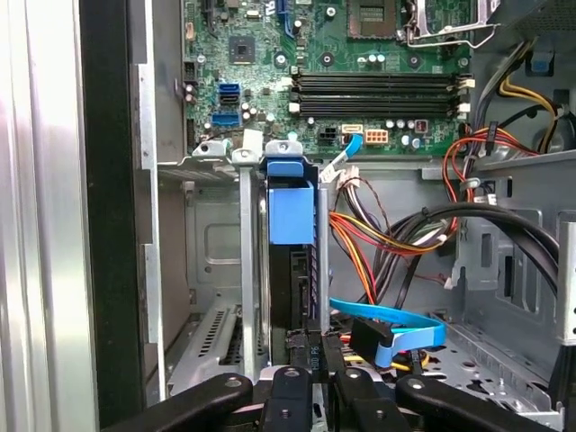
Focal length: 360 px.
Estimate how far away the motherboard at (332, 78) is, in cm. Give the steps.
True span ≈ 22.6 cm
Edges: (184, 78), (461, 78)
Span in pixels = 461 − 184 = 277 px
Distance from the camera = focal length × true span ÷ span in pixels = 360 × 22.6 ÷ 277 = 29.4 cm
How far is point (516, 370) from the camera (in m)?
0.218
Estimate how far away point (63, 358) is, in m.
0.147
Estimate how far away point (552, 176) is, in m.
0.217
